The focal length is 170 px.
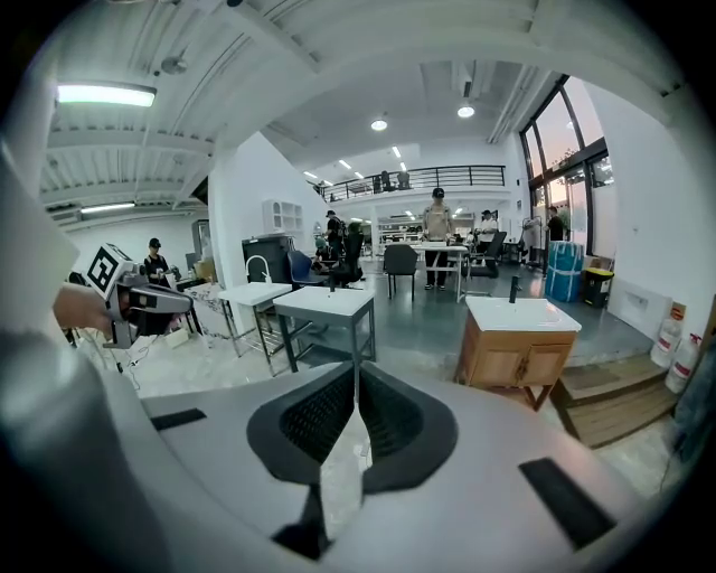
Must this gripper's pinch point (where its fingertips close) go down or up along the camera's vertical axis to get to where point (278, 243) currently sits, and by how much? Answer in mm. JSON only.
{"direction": "up", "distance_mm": 557}

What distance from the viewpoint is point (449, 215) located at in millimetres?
2465

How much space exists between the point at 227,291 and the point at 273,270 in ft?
2.023

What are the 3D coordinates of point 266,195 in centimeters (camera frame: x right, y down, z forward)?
(-198.6, -188.2, 313.4)

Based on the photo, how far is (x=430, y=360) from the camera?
48.44 inches

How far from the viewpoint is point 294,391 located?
6.5 cm

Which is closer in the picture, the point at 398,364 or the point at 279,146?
the point at 398,364

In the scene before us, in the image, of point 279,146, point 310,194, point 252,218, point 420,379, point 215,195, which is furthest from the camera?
point 279,146

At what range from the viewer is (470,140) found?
14.615ft

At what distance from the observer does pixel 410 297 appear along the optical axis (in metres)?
2.482

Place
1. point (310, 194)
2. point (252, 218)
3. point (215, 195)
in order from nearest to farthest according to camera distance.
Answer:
1. point (215, 195)
2. point (252, 218)
3. point (310, 194)

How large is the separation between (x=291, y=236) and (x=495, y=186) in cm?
675.7

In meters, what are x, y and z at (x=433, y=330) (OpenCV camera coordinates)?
(0.714, 0.461, 1.538)

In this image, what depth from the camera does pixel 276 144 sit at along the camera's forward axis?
5.156 meters

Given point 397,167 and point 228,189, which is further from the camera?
point 397,167

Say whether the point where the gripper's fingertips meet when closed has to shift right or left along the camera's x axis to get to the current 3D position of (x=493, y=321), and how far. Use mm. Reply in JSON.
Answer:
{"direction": "right", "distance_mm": 676}

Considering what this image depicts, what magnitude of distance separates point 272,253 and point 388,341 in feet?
5.561

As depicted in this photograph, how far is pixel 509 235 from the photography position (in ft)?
14.878

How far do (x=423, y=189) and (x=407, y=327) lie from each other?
19.183ft

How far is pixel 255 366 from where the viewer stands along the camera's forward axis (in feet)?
4.991

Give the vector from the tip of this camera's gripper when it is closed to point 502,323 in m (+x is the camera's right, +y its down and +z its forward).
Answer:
(0.706, 0.146, 0.567)

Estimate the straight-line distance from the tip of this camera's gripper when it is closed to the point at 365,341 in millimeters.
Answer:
1178

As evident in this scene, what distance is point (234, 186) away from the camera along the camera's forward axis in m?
1.722

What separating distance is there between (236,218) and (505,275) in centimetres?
515.3

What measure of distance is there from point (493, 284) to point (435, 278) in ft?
3.999

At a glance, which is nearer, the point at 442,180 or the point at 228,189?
the point at 228,189

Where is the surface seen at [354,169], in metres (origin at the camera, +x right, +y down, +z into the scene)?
(-0.232, -4.686, 6.239)
